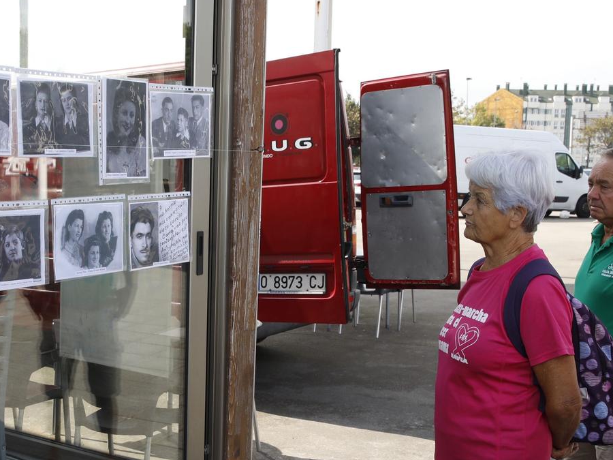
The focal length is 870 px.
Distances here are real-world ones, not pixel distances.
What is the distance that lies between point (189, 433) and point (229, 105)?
3.94 ft

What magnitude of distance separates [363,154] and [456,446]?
3911 millimetres

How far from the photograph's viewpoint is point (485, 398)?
7.46 feet

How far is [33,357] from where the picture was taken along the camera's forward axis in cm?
289

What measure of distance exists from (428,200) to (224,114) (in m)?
2.97

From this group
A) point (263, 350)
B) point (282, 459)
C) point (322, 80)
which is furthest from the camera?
point (263, 350)

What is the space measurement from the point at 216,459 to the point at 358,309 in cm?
661

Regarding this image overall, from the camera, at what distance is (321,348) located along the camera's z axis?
27.9ft

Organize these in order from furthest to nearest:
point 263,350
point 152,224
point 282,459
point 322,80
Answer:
point 263,350 > point 322,80 > point 282,459 > point 152,224

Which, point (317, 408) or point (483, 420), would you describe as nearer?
point (483, 420)

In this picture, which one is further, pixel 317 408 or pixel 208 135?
pixel 317 408

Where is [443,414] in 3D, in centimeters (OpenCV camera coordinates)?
(37, 50, 238)

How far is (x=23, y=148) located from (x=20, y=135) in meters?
0.04

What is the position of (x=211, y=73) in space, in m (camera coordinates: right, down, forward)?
(-0.34, -0.55, 3.12)

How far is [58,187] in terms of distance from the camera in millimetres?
2535

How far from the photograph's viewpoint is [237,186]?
3196 mm

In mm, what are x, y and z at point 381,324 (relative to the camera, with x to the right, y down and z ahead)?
(834, 1071, 9878)

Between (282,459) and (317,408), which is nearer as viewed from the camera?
(282,459)

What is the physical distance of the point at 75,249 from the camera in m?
2.62

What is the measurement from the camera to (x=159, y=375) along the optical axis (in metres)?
3.20

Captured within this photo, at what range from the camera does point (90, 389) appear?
10.5 feet

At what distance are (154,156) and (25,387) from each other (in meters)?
0.93

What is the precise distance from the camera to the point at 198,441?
124 inches
